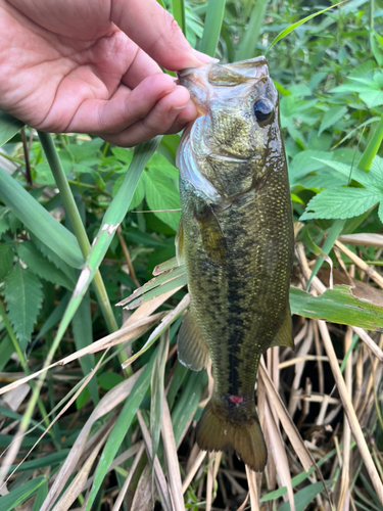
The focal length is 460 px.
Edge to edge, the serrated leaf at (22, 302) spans 3.2cm.
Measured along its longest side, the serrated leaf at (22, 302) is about 7.8cm.
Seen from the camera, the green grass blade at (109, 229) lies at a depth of 31.3cm.
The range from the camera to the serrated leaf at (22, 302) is 40.9cm.
